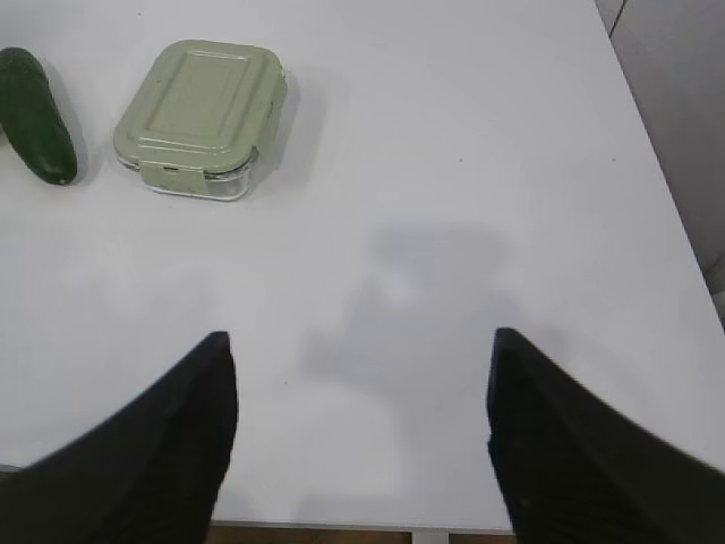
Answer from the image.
Question: What's the spatial distance between the spot at (71, 161) and the spot at (522, 43) (cm)? A rough figure will do. Write numbers in words.
Answer: Forty-three centimetres

Question: Check if the spot at (438, 74) is closer to camera than the spot at (71, 161). Yes or no?
Answer: No

Question: Out of the spot at (598, 156) and the spot at (522, 43), which is closer in?
Answer: The spot at (598, 156)

